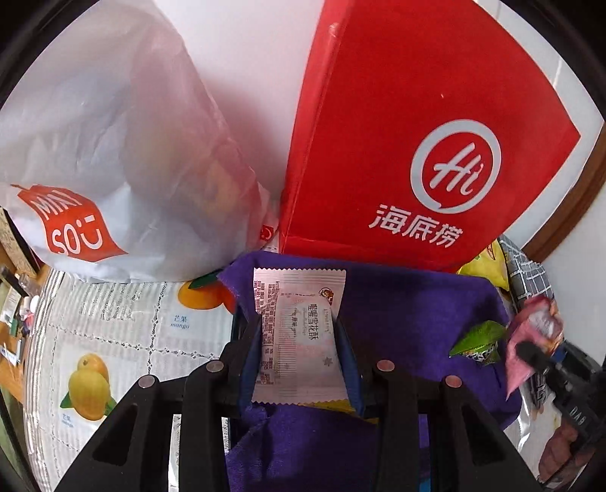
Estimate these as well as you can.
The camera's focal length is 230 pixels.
Query: From this vantage point, how far off is the green wrapped sweet at (479, 339)? Answer in m.
Result: That's 0.190 meters.
Query: What's the 3D distance the fruit-print tablecloth at (114, 333) to the purple cloth-lined basket at (417, 303)? Answer in m.
Result: About 0.316 meters.
Query: What's the range from the camera to the fruit-print tablecloth at (114, 333)? Answer in m.
Result: I'd say 0.156 meters.
Query: please estimate depth for the red paper bag at (398, 132)
Answer in m.
Result: 0.115 meters from the camera.
Query: Which is farther away in this picture, the point at (413, 215) or the purple cloth-lined basket at (417, 303)?
Result: The purple cloth-lined basket at (417, 303) is farther.
